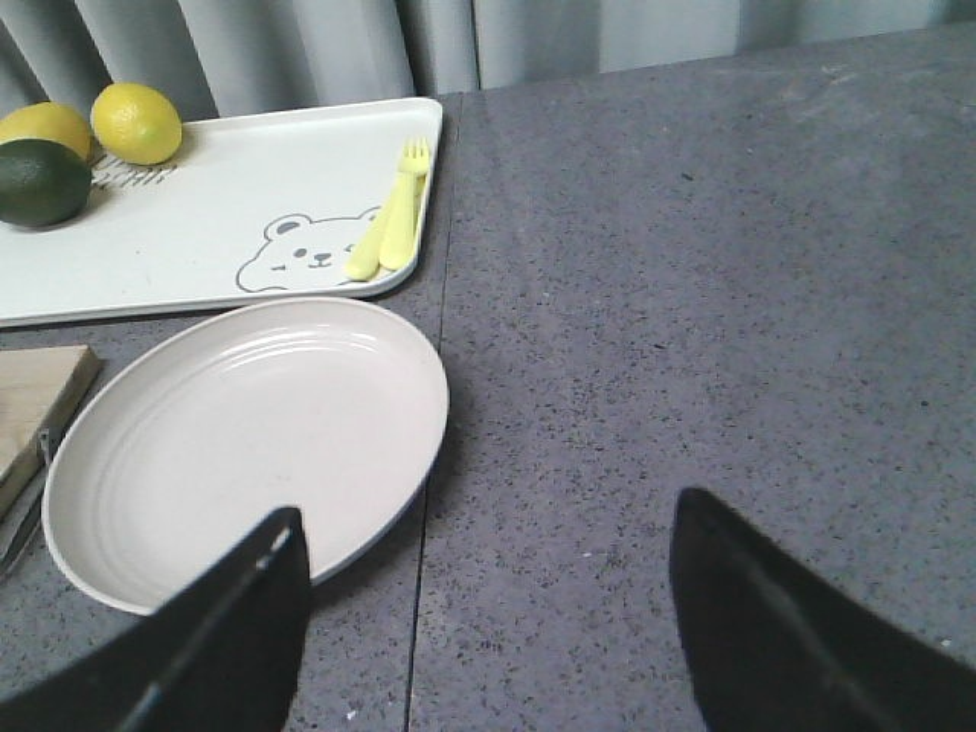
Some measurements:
[request] Direction check: does moving the wooden cutting board at 46,382 to the wide off-white plate at 307,403 mean going left or right in the image?
[reply] right
[request] Moving the gripper 15 in ahead, are its fingertips carried past the wide off-white plate at 307,403?
[reply] yep
